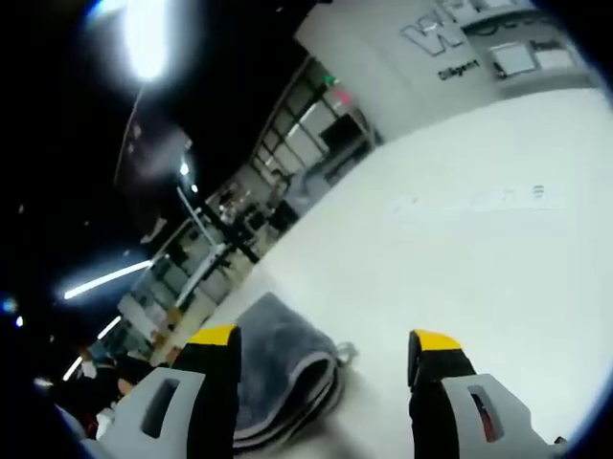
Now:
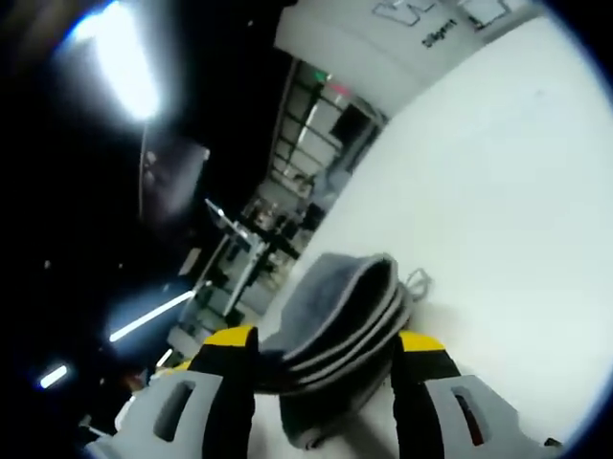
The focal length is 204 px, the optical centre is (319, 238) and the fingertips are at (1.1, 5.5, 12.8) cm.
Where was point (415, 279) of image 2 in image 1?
[343, 347]
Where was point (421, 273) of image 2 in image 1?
[349, 345]
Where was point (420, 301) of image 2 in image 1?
[345, 367]
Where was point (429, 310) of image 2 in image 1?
[353, 379]
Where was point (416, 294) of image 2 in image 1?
[342, 360]
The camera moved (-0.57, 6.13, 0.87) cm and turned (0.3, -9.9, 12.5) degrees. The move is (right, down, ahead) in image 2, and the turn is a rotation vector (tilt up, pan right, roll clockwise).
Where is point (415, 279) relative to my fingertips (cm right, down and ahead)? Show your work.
In image 1: (343, 347)
Lens distortion: too large to triangulate
Estimated depth ≈ 16.8 cm
Right of the camera ≈ 8.7 cm
Down from the camera ≈ 3.7 cm
From the fingertips = (right, down, depth) − fingertips = (8.7, 3.7, 16.8) − (1.1, 5.5, 12.8) = (7.6, -1.8, 4.0) cm
Is that point where the fingertips would close? no
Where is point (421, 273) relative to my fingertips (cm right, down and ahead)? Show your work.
In image 1: (349, 345)
Lens distortion: too large to triangulate
Estimated depth ≈ 16.3 cm
Right of the camera ≈ 9.1 cm
Down from the camera ≈ 3.1 cm
From the fingertips = (right, down, depth) − fingertips = (9.1, 3.1, 16.3) − (1.1, 5.5, 12.8) = (8.0, -2.4, 3.5) cm
Is that point where the fingertips would close? no
